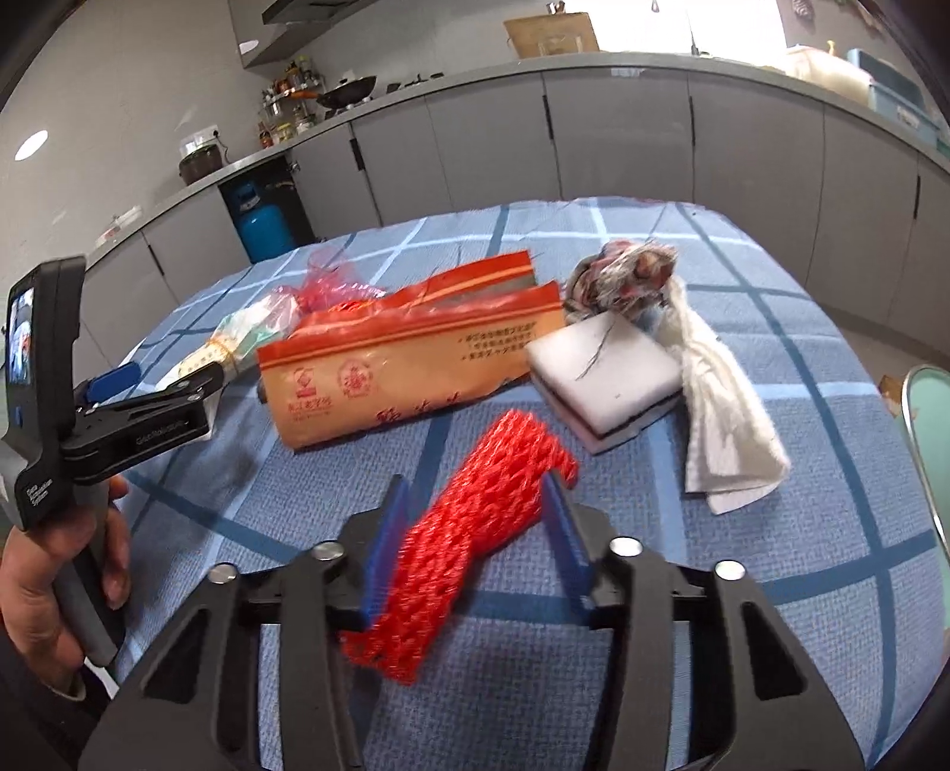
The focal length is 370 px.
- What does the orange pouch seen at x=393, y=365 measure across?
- approx. 53 millimeters
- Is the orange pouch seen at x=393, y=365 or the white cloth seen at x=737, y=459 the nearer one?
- the white cloth
